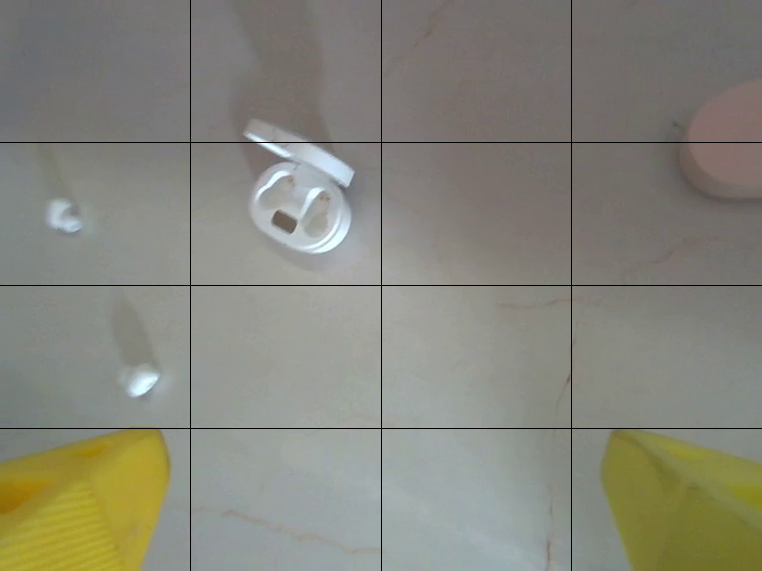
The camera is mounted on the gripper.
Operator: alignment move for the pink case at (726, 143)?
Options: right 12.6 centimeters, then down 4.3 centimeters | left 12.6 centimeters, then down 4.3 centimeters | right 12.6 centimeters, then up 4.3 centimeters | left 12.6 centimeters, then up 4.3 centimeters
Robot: right 12.6 centimeters, then up 4.3 centimeters
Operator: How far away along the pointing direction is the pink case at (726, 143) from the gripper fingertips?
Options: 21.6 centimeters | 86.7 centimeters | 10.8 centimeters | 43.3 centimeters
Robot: 10.8 centimeters
